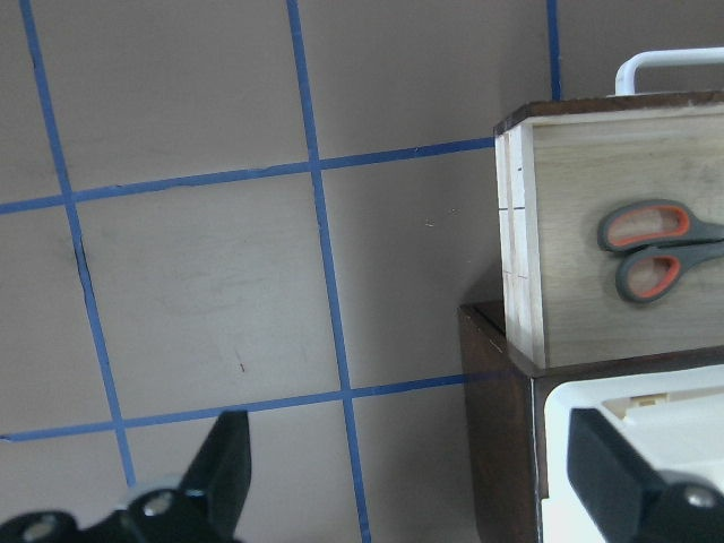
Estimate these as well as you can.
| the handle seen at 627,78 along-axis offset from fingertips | 24.5 cm |
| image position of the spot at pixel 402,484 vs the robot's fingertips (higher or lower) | Lower |
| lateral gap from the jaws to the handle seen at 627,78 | Right: 16.3 cm |
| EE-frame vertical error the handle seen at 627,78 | Up: 12.7 cm |
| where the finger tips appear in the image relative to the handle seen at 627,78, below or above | Below |
